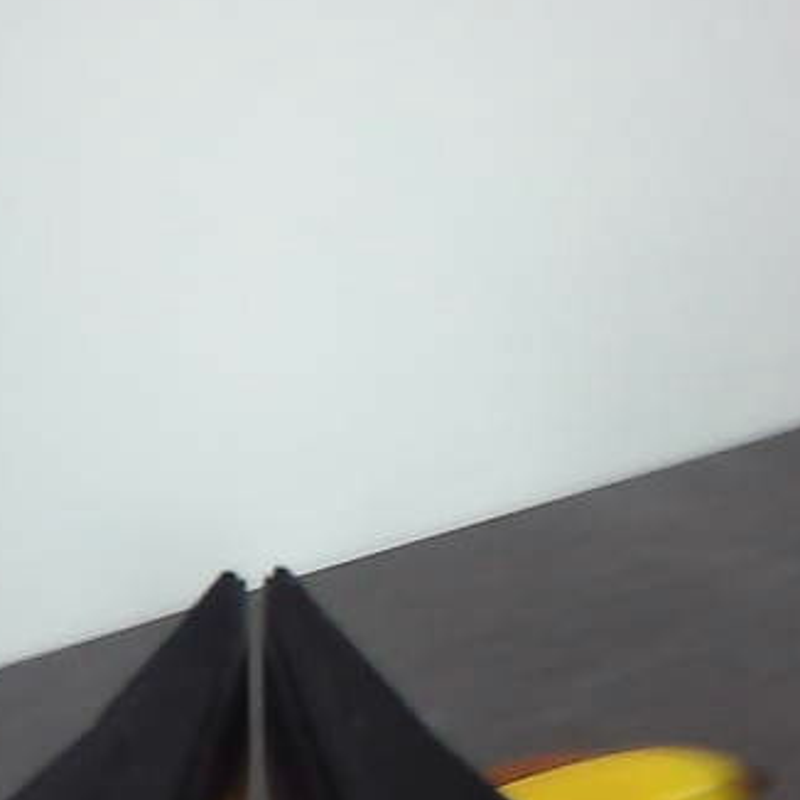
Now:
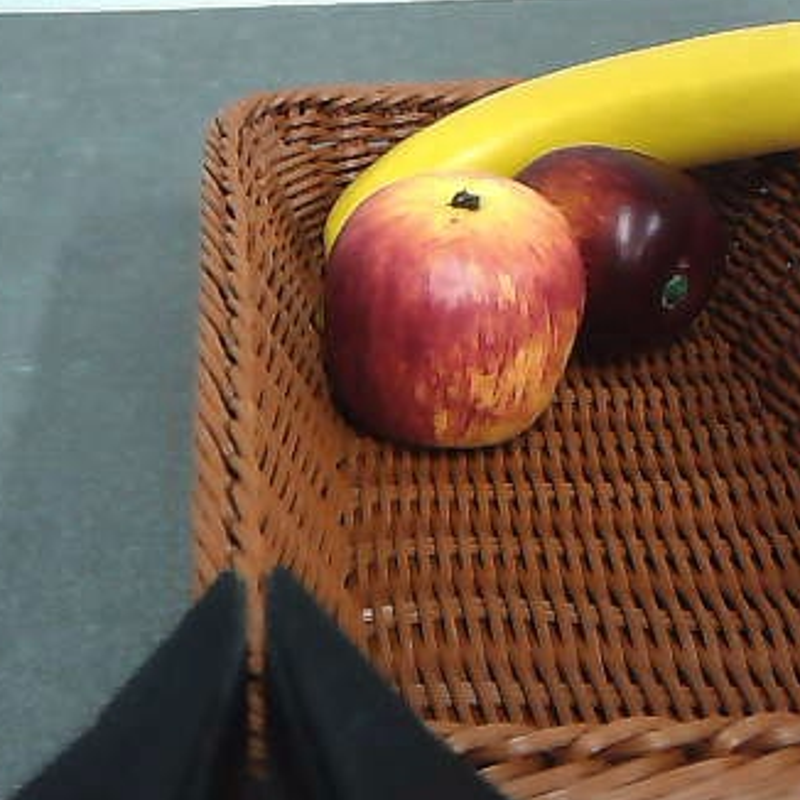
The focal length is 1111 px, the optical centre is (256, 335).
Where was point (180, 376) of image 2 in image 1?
out of view
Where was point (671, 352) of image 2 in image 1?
out of view
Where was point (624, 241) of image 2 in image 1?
out of view
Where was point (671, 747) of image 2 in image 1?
out of view
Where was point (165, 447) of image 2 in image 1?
out of view
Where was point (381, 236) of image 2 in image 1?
out of view
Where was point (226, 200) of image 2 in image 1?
out of view
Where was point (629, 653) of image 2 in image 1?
out of view
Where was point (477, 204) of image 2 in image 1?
out of view
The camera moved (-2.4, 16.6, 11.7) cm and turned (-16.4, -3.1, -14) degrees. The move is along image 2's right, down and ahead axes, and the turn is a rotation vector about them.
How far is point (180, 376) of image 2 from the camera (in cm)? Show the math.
Match in image 1: out of view, so can't triangulate
Depth ≈ 36.8 cm
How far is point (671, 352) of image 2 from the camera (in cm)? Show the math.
Match in image 1: out of view, so can't triangulate
Depth ≈ 35.8 cm
